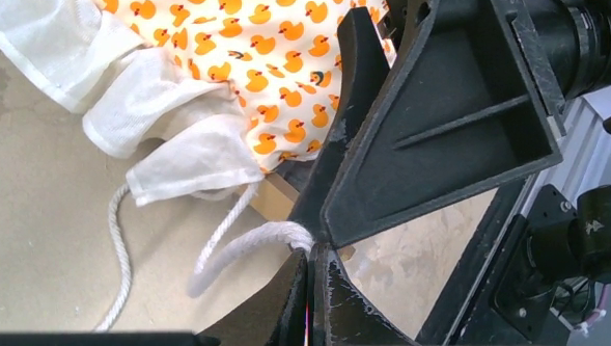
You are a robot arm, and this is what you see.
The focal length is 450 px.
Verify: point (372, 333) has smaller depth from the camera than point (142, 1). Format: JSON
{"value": true}

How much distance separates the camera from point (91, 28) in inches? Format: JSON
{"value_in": 11.5}

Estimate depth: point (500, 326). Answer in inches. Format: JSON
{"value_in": 18.0}

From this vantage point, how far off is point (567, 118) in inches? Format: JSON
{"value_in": 24.8}

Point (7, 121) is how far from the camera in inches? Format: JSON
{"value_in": 13.9}

